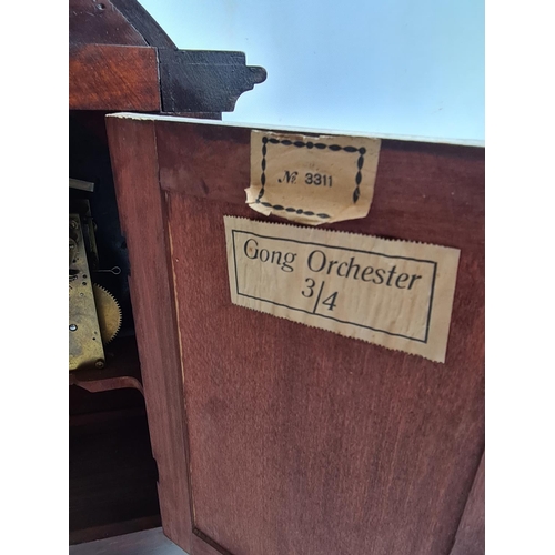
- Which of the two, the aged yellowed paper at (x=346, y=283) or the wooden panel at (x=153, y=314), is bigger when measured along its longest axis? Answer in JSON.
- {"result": "wooden panel"}
